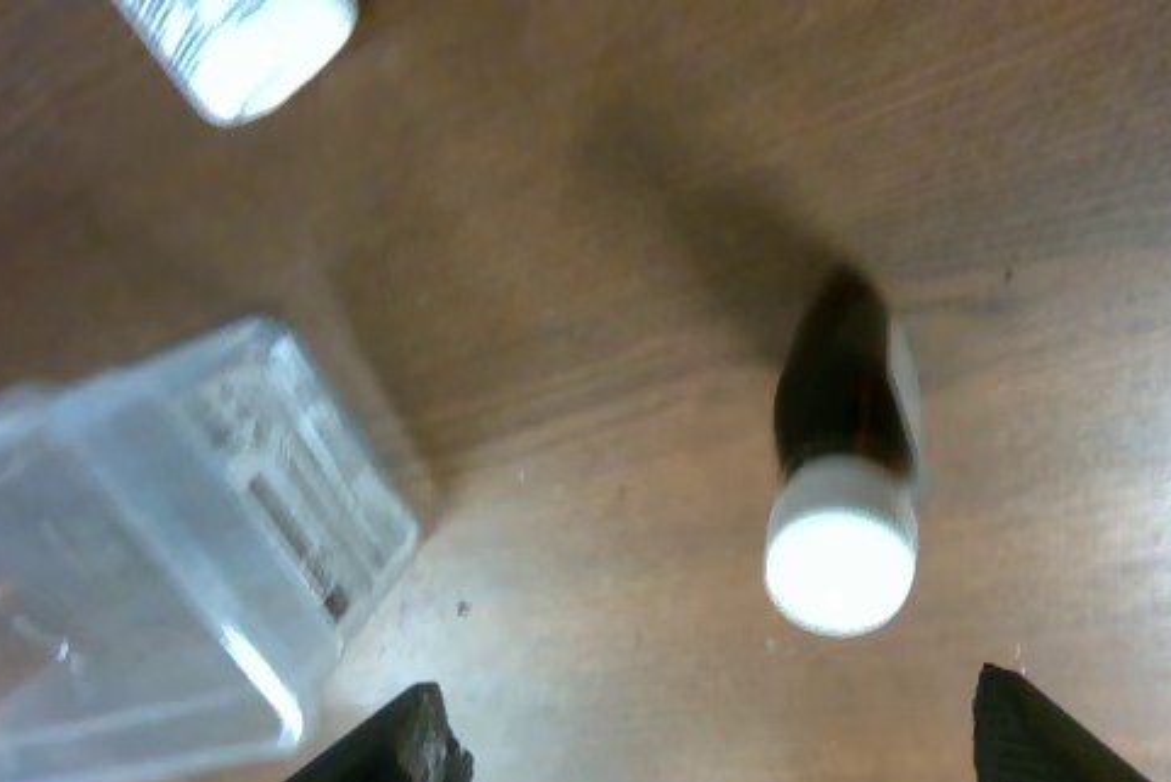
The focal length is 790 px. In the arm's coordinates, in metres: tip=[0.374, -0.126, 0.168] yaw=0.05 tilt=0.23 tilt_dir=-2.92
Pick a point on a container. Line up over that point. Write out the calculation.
Container: pixel (164, 524)
Going straight down, the gripper lands at: (789, 361)
Offset right in the image ≈ -0.167 m
Offset up in the image ≈ -0.048 m
Image right, in the arm's axes = (cos(yaw), sin(yaw)) = (cos(0.05), sin(0.05)) = (0.999, 0.050)
Image up, in the arm's axes = (-sin(yaw), cos(yaw)) = (-0.050, 0.999)
Move = offset right · image right + offset up · image up = -0.167 · (0.999, 0.050) + (-0.048) · (-0.050, 0.999) = (-0.164, -0.056) m
Goal = tip + move = (0.374, -0.126) + (-0.164, -0.056) = (0.210, -0.182) m
Distance to move = √((-0.164)² + (-0.056)²) = 0.173 m
Lined up to begin with (within 0.02 m)? 0.173 ≥ 0.02, so no
